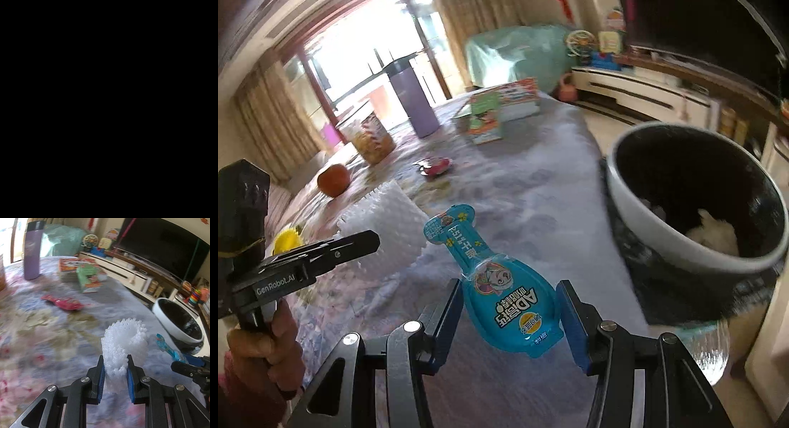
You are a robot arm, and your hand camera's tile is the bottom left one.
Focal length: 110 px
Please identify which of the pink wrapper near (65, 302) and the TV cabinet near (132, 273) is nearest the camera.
The pink wrapper
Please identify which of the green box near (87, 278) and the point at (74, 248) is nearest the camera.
The green box near (87, 278)
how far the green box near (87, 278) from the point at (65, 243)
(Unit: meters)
1.474 m
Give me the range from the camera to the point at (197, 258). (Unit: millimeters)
786 mm
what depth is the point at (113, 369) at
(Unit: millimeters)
89 mm
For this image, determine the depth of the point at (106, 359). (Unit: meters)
0.097 m
